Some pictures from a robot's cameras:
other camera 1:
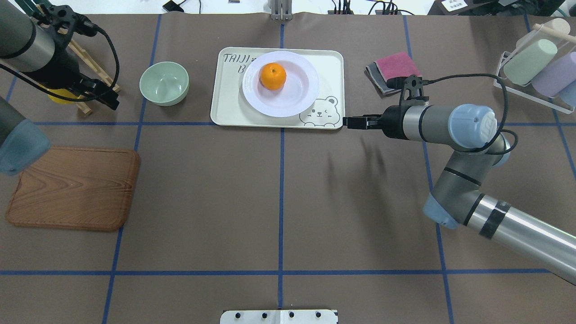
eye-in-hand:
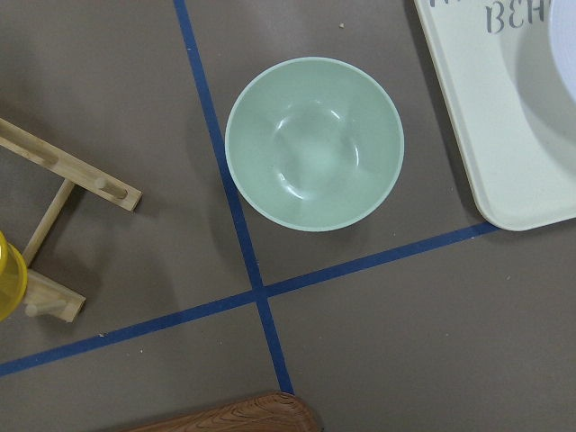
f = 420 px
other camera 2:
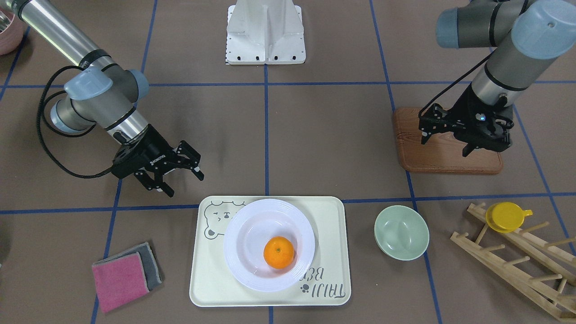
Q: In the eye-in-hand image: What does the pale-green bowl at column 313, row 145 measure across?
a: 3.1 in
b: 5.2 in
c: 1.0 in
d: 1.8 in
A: b
